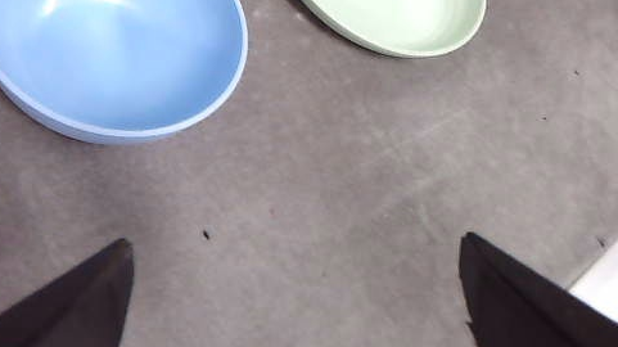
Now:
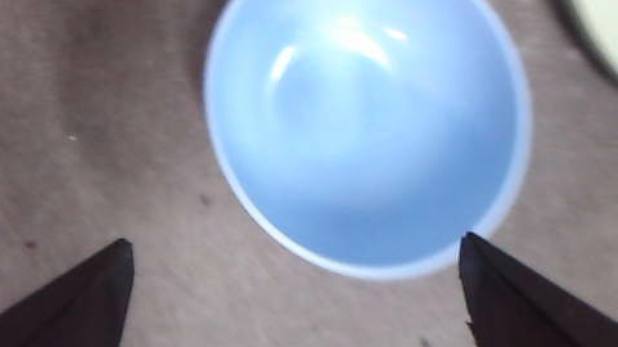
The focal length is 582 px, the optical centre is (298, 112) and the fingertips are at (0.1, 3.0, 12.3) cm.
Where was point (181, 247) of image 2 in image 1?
out of view
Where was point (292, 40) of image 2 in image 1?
out of view
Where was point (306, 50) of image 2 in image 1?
[67, 2]
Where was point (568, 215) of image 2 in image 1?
[312, 128]
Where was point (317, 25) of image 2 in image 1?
out of view
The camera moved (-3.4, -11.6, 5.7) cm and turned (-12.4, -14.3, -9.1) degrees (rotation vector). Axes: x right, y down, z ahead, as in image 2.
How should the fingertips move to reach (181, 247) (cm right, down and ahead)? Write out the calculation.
In image 1: out of view, so can't triangulate
Depth by eye ≈ 25.9 cm
Right of the camera = (x - centre x) × depth / focal length = (181 - 298) × 25.9 / 582 = -5.2 cm
Down from the camera = (y - centre y) × depth / focal length = (247 - 112) × 25.9 / 582 = 6.0 cm
From the fingertips = (right, down, depth) - fingertips = (-5.2, 6.0, 25.9) - (0.1, 3.0, 12.3) = (-5.3, 3.0, 13.6) cm
Would the fingertips close on that exact spot? no
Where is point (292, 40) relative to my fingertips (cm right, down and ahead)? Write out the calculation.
In image 1: out of view, so can't triangulate
Depth by eye ≈ 27.0 cm
Right of the camera = (x - centre x) × depth / focal length = (292 - 298) × 27.0 / 582 = -0.3 cm
Down from the camera = (y - centre y) × depth / focal length = (40 - 112) × 27.0 / 582 = -3.3 cm
From the fingertips = (right, down, depth) - fingertips = (-0.3, -3.3, 27.0) - (0.1, 3.0, 12.3) = (-0.4, -6.3, 14.7) cm
Would the fingertips close on that exact spot? no
